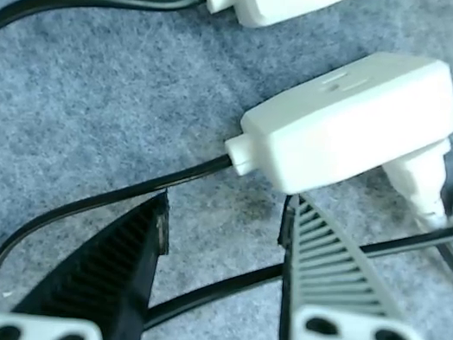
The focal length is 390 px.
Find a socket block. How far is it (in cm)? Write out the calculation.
Location: (354, 121)
Endpoints: (235, 169), (450, 78)
Size in the image = √((450 - 235)² + (169 - 78)²) = 233 px
Actual size ≈ 5.6 cm
Depth = focal length × actual size / size in the image = 390 × 5.6 / 233 = 9.4 cm
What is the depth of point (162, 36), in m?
0.11
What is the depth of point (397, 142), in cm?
9.8
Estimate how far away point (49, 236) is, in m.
0.13
